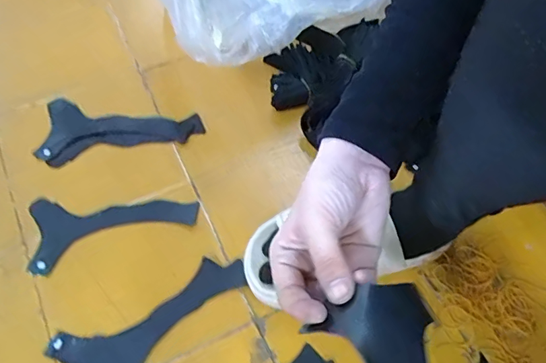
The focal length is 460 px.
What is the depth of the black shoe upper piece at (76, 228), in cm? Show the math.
Endpoints: (29, 213), (198, 216)
Physical span: about 20.0 cm
Span in pixels = sqrt((198 - 29)^2 + (216 - 213)^2) = 169 px
Distance from the camera = focal length * physical span / span in pixels = 460 * 20.0 / 169 = 54.4 cm
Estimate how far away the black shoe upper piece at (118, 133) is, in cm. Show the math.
Endpoints: (48, 113), (205, 131)
Physical span: about 20.9 cm
Span in pixels = sqrt((205 - 48)^2 + (131 - 113)^2) = 158 px
Distance from the camera = focal length * physical span / span in pixels = 460 * 20.9 / 158 = 60.8 cm
